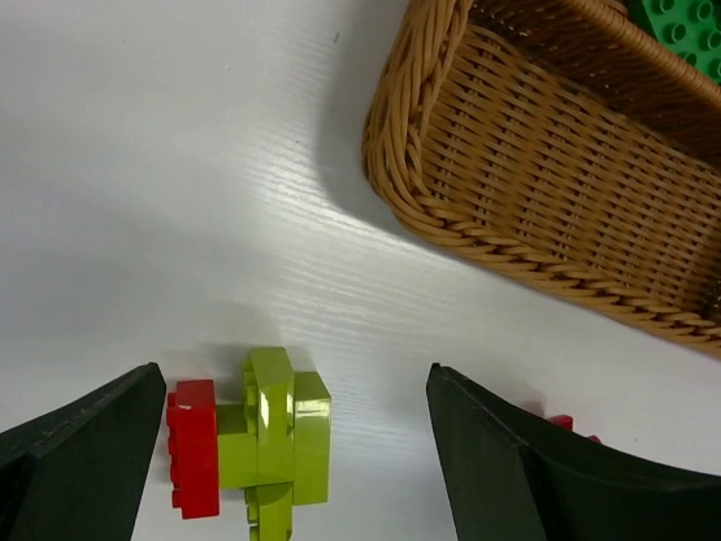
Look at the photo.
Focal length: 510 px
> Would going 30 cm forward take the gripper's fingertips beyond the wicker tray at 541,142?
yes
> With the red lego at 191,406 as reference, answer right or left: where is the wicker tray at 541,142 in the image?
right
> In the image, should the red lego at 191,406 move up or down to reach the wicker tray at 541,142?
up
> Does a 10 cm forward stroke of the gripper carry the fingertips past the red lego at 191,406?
yes
